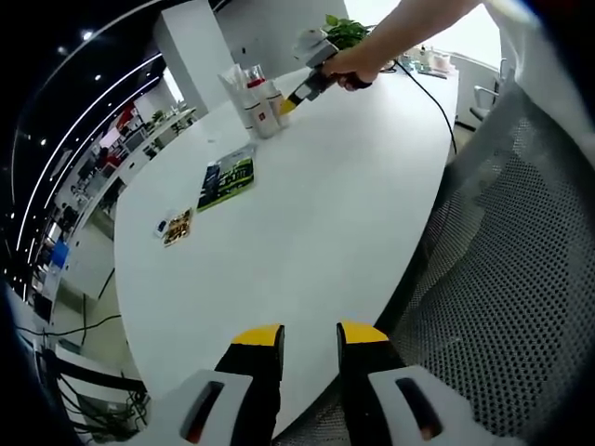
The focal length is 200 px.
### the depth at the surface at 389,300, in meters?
0.152

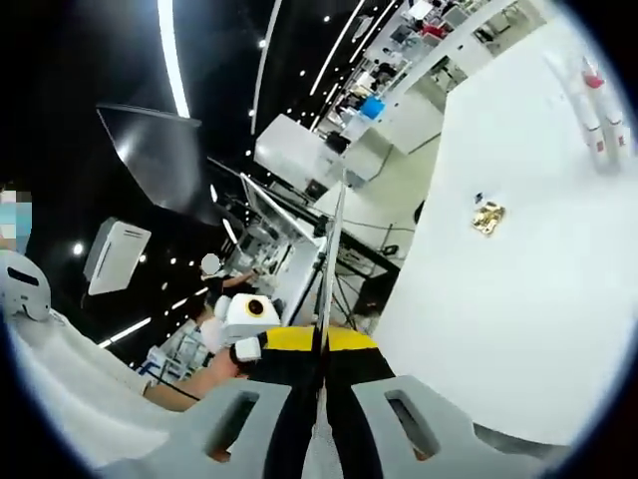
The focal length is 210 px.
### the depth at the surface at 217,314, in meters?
0.254

